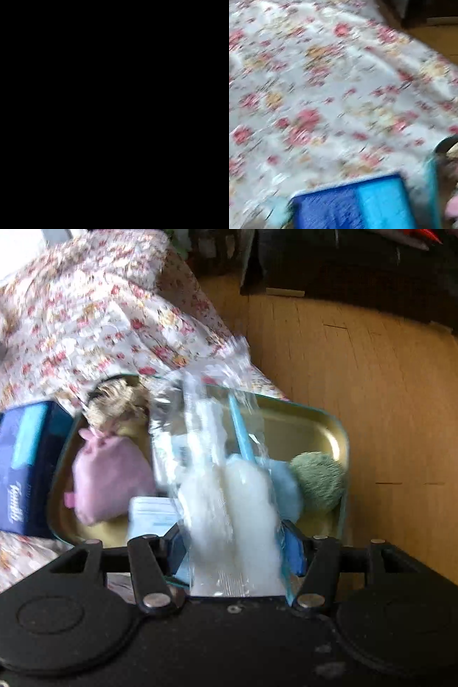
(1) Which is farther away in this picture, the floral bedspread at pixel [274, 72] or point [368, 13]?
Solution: point [368, 13]
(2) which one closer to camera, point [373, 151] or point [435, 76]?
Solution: point [373, 151]
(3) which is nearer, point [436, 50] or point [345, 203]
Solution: point [345, 203]
